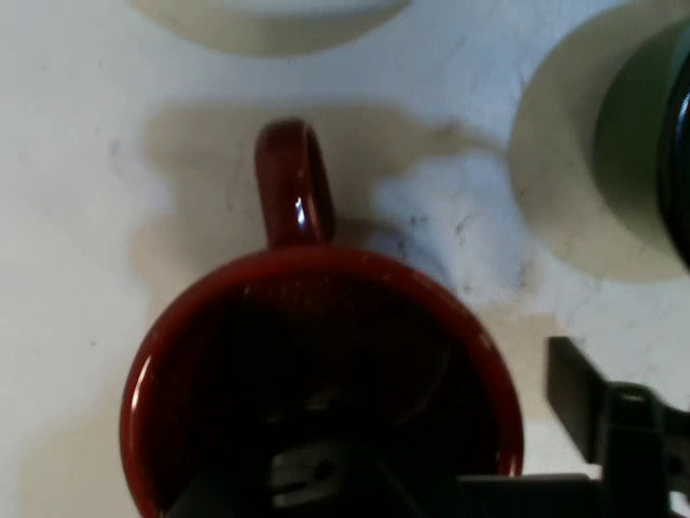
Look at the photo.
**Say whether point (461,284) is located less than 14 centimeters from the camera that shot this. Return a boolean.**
false

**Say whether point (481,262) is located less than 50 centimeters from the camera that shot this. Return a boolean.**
true

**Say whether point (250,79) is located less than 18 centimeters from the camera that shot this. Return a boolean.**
false

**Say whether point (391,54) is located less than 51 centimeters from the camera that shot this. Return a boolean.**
true

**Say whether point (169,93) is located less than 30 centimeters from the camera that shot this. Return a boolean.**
true

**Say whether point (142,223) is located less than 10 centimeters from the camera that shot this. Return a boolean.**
false

